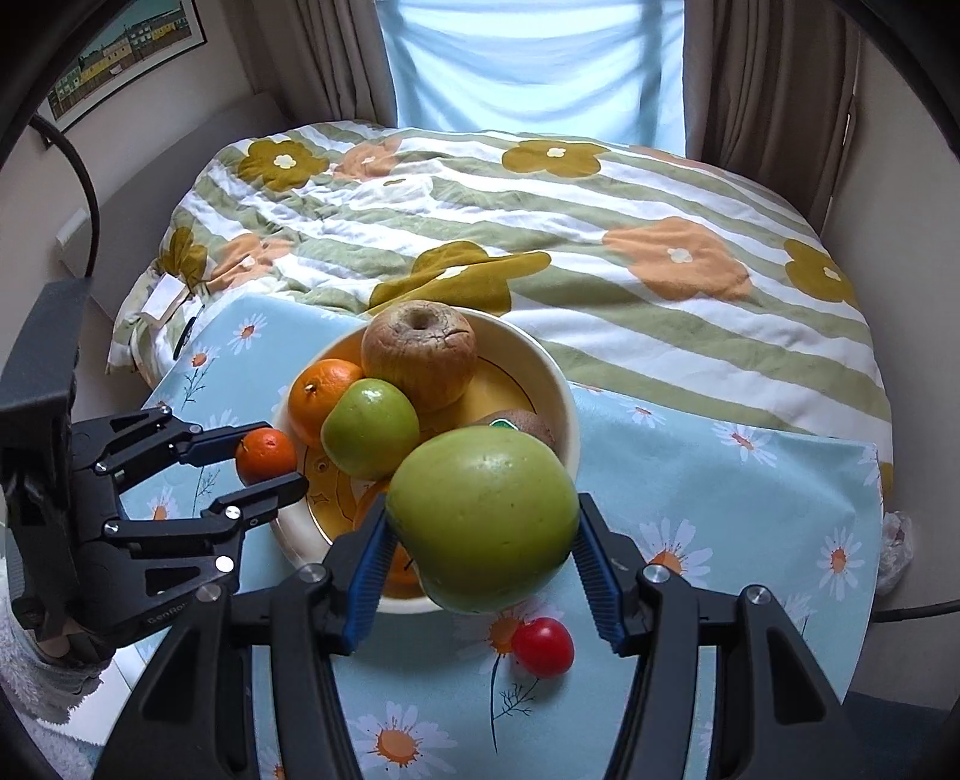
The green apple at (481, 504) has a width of 47 mm.
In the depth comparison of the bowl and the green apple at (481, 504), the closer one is the green apple.
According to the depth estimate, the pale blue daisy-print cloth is 194 mm from the camera.
